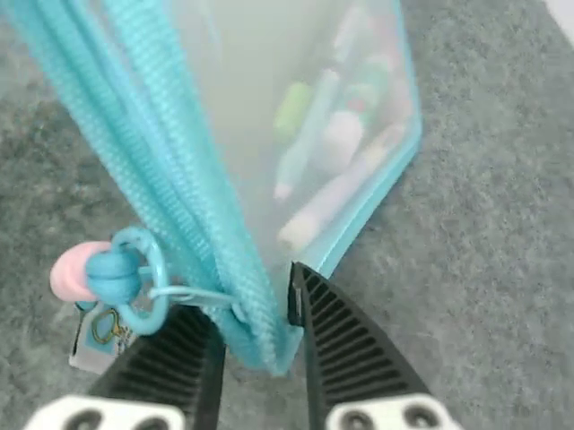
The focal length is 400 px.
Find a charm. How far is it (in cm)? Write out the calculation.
Pixel: (89, 272)
Edge pixels: (135, 227), (153, 333)
Size in the image = sqrt((153 - 135)^2 + (333 - 227)^2) = 108 px
True size ≈ 2.3 cm
Distance from the camera = focal length * true size / size in the image = 400 * 2.3 / 108 = 8.5 cm
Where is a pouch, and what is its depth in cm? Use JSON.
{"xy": [270, 107], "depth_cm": 16.9}
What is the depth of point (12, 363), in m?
0.168
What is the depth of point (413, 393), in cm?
7.9
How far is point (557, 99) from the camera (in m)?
0.316
